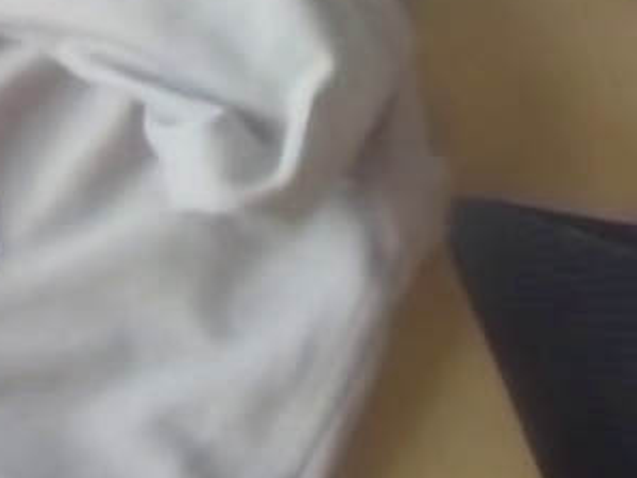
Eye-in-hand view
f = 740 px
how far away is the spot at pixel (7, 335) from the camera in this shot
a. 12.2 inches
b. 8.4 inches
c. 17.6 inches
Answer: b
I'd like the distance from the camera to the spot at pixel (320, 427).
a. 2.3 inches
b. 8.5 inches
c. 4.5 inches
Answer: b
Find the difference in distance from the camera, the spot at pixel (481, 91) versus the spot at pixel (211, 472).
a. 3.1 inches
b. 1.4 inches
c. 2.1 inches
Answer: c
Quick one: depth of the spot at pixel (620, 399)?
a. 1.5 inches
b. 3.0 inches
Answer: b
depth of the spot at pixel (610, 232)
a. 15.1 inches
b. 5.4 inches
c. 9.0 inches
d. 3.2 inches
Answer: d
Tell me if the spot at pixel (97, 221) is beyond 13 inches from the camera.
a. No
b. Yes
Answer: a
